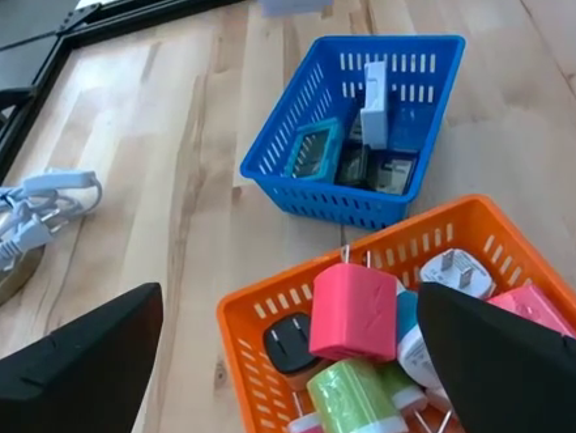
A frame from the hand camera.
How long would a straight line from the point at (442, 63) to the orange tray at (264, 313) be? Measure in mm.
Around 216 mm
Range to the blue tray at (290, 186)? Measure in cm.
Around 27.4 cm
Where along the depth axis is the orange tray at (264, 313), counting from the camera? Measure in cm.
Around 23.1 cm
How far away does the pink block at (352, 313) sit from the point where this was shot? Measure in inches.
Around 7.3 in
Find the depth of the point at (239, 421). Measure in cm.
Around 23.6 cm
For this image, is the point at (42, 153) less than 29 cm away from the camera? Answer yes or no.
No
